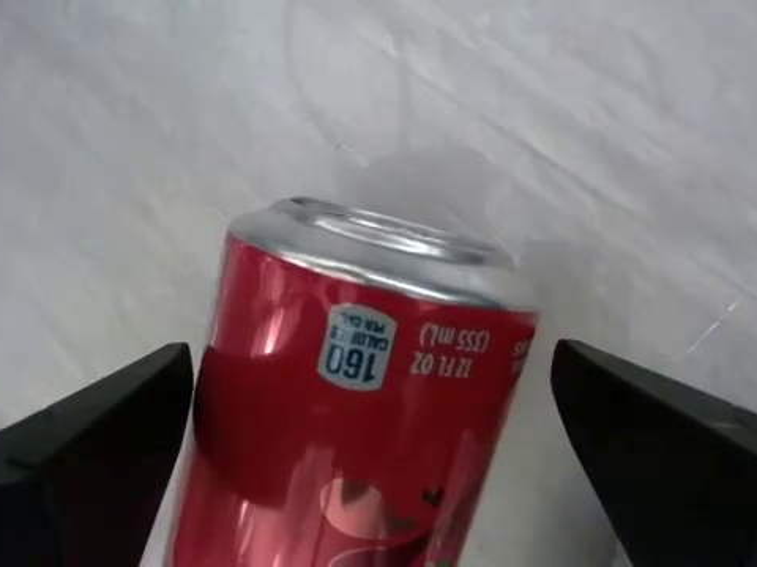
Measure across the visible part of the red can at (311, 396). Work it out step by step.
True span: about 5.6 cm
Endpoints: (199, 374), (499, 434)
Span in the image = sqrt((499 - 199)^2 + (434 - 374)^2) = 306 px
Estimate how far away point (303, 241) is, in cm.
8.5
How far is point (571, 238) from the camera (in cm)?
13.9
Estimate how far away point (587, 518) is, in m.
0.15
